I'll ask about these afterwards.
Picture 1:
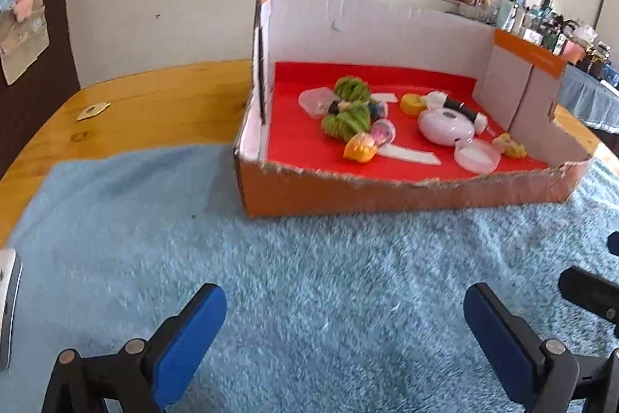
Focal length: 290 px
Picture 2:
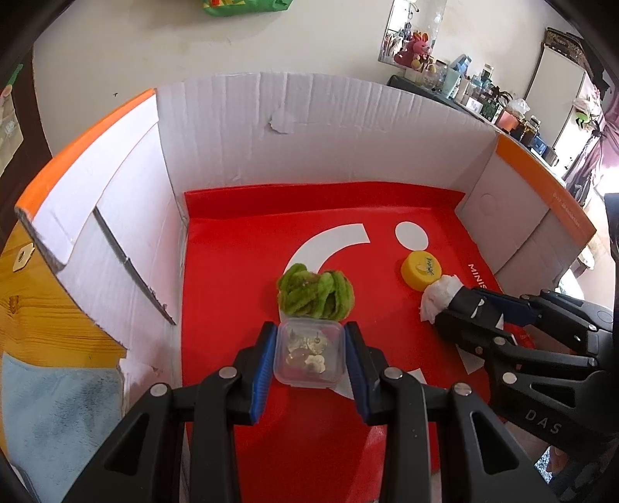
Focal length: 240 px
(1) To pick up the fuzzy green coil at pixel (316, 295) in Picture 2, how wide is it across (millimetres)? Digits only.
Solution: 24
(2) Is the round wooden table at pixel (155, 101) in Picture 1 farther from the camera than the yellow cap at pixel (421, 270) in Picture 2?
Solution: yes
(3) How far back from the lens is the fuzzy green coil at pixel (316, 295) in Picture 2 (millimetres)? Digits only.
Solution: 116
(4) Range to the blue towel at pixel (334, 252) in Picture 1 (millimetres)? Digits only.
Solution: 157
